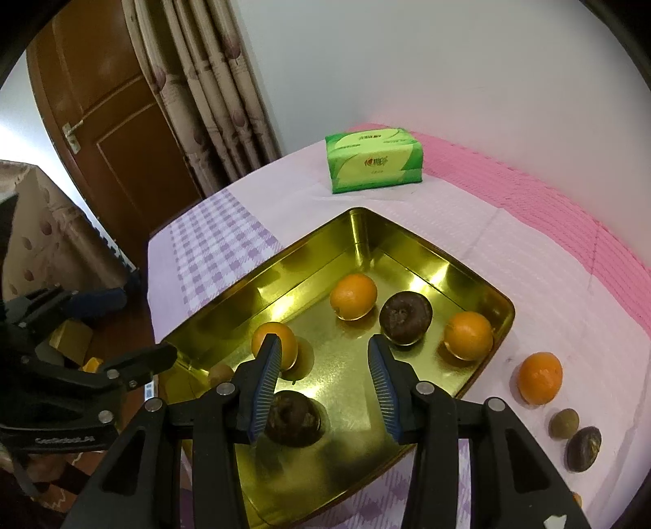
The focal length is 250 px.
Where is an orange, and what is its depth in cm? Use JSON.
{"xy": [353, 298], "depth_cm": 19.1}
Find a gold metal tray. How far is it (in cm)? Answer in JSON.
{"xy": [285, 484], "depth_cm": 13.3}
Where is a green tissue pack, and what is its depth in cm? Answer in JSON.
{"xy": [383, 156], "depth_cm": 29.7}
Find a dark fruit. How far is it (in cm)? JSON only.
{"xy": [405, 315], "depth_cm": 17.3}
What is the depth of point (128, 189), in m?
0.909
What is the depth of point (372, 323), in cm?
20.5
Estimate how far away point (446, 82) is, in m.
0.313
